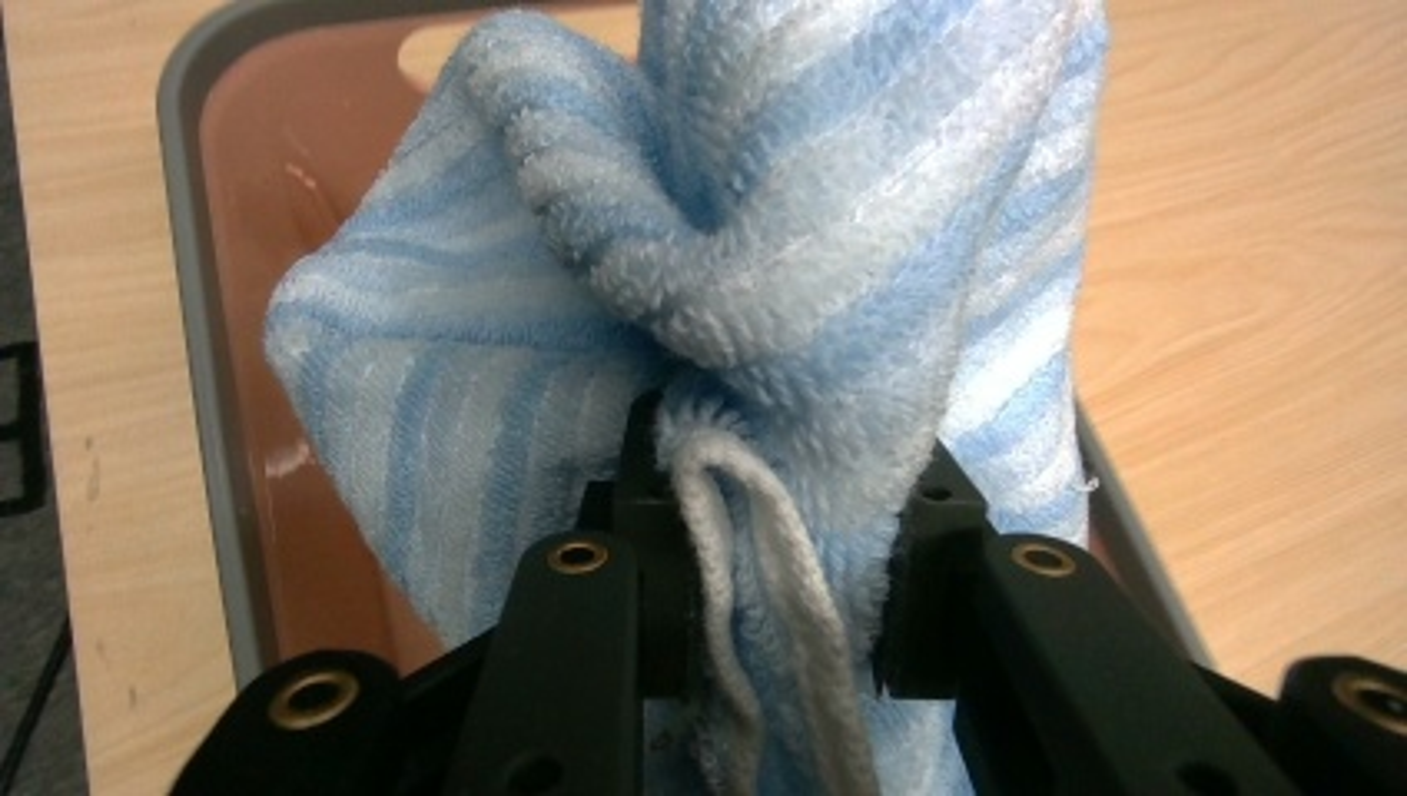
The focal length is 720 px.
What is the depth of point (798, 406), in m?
0.077
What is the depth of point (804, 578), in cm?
7.6
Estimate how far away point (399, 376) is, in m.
0.102
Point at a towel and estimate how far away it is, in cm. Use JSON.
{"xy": [731, 283], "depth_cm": 7.3}
